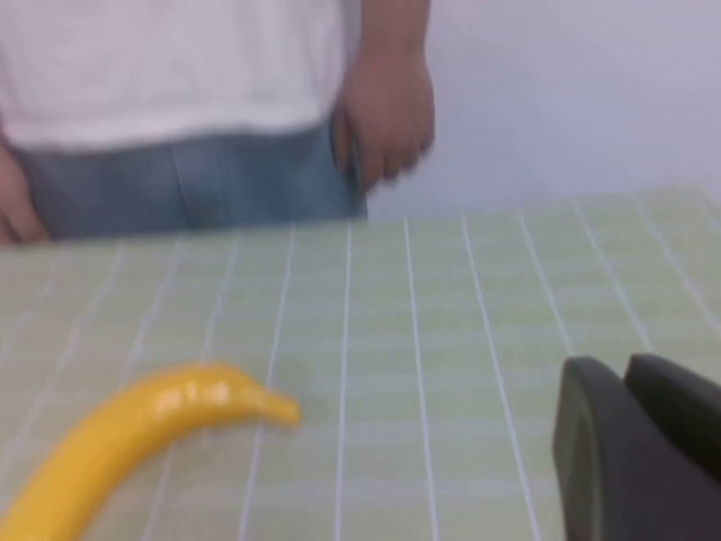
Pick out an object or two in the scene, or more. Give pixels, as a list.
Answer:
- banana (136, 433)
- person (170, 68)

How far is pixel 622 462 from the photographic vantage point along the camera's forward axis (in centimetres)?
8.1

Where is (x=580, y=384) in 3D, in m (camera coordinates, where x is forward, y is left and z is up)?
(0.107, -0.035, -0.016)

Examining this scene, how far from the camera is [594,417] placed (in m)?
0.10

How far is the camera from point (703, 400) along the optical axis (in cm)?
9.8

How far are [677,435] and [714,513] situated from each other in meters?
0.02

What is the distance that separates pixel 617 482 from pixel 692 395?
0.101 feet

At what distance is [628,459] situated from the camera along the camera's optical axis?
8.2 cm

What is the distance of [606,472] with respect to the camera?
8.1cm

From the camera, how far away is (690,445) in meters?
0.09

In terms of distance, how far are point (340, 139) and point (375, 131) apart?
2.31 inches

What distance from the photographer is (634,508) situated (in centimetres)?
7.0

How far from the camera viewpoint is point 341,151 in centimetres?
69.3

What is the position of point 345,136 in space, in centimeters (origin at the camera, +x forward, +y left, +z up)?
(68.4, 1.3, 14.8)
